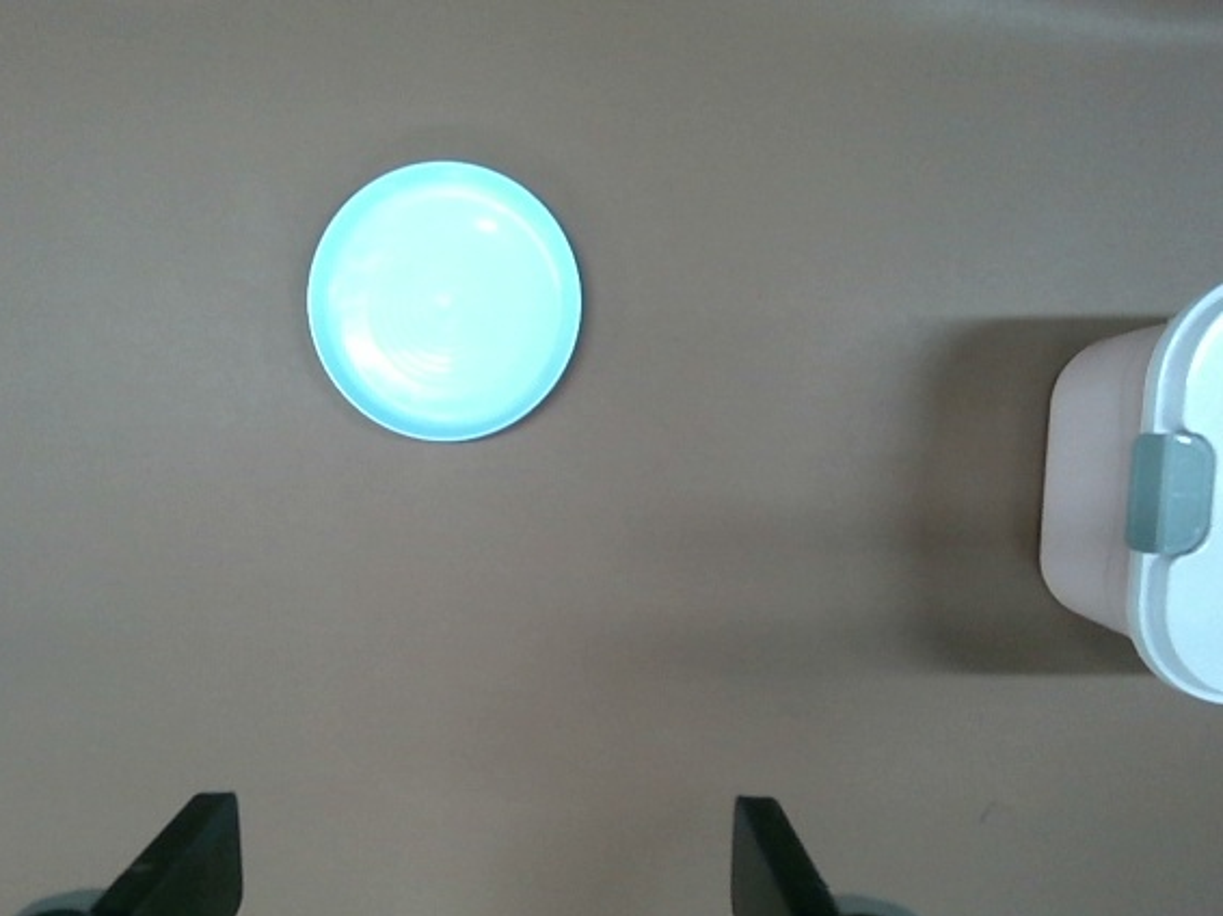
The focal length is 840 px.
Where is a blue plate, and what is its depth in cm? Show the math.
Position in the image: (444, 301)
Edges: (445, 160), (445, 441)
Size in the image = 441 - 160 = 281 px
Real size: about 18.7 cm
Distance = focal length * real size / size in the image = 840 * 18.7 / 281 = 55.9 cm
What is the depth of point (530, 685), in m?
0.614
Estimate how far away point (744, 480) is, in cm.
59.7
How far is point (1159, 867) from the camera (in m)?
0.631
